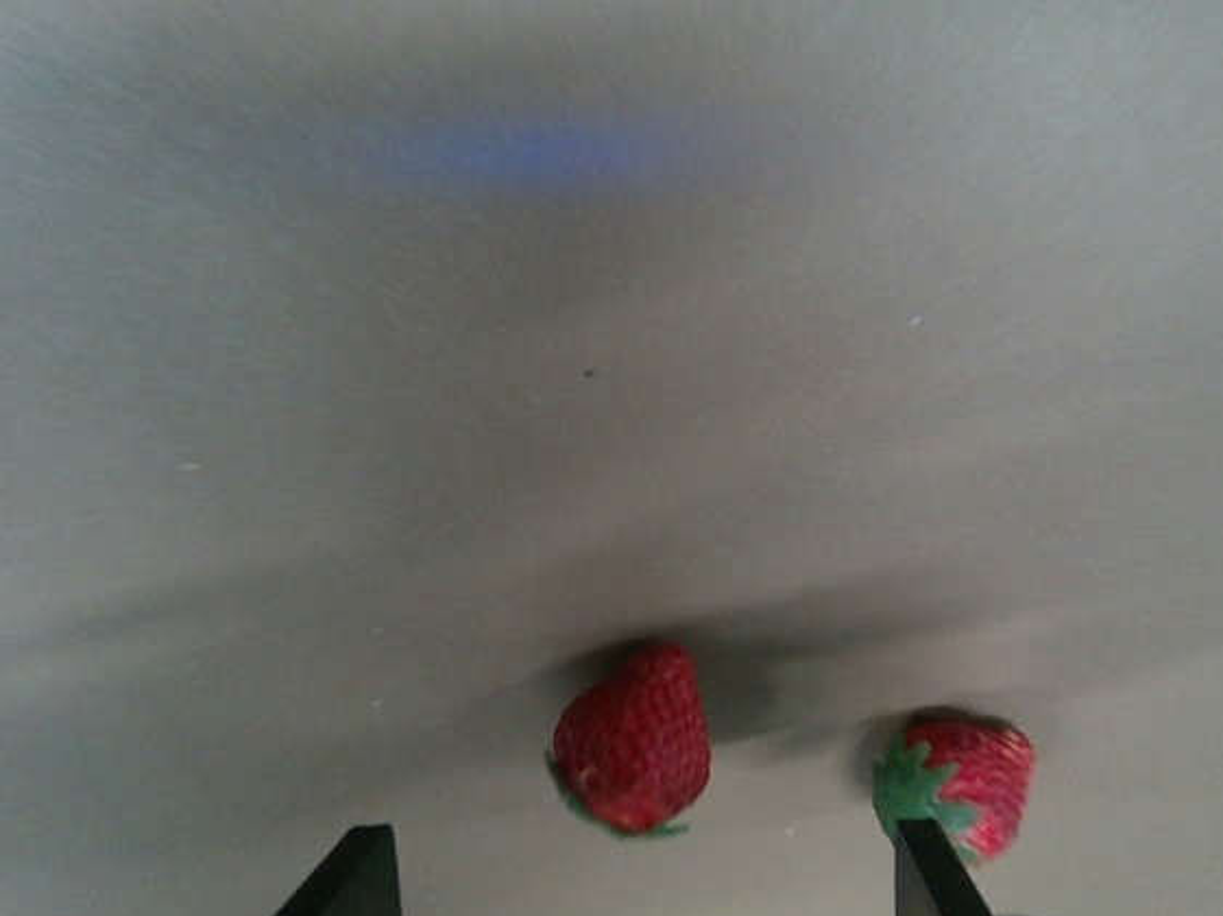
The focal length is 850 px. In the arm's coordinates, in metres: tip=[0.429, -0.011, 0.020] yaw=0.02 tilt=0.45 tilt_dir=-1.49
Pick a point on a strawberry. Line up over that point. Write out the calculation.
Strawberry: at (633, 751)
Going straight down, the gripper lands at: (647, 808)
Offset right in the image ≈ -0.003 m
Offset up in the image ≈ 0.010 m
Image right, in the arm's axes = (cos(yaw), sin(yaw)) = (cos(0.02), sin(0.02)) = (1.000, 0.020)
Image up, in the arm's axes = (-sin(yaw), cos(yaw)) = (-0.020, 1.000)
Move = offset right × image right + offset up × image up = -0.003 × (1.000, 0.020) + 0.010 × (-0.020, 1.000) = (-0.003, 0.010) m
Target = tip + move = (0.429, -0.011) + (-0.003, 0.010) = (0.426, -0.001) m
Length of the move = √((-0.003)² + 0.010²) = 0.010 m
Already lined up (within 0.02 m)? 0.010 < 0.02, so yes
